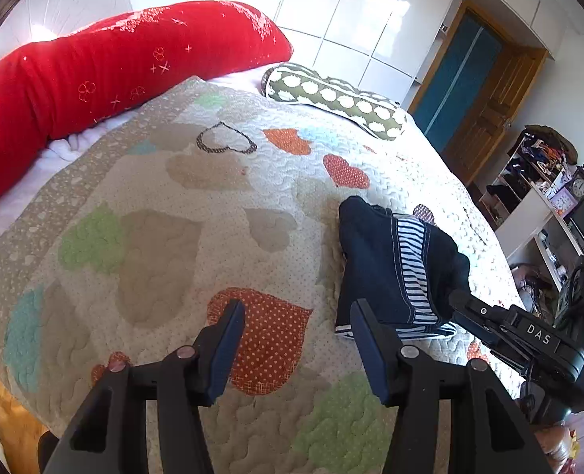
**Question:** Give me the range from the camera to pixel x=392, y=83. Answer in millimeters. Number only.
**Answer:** 1691

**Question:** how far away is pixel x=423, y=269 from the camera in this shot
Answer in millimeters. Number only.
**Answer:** 228

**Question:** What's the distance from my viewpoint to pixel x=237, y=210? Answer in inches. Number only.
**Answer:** 10.7

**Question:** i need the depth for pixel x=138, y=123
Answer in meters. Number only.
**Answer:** 0.350

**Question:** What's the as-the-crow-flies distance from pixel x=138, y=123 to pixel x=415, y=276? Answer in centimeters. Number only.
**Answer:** 49.3

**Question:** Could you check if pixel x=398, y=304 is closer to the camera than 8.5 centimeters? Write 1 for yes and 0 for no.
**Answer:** 0

